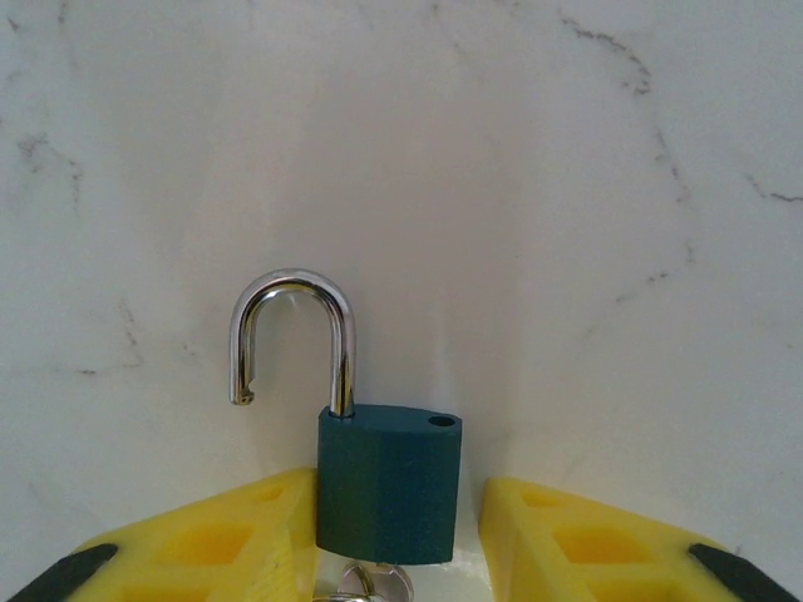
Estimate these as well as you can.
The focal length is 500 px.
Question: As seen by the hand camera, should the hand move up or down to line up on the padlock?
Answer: Camera frame says up.

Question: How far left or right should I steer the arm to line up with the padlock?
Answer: Around 0.1 inches left.

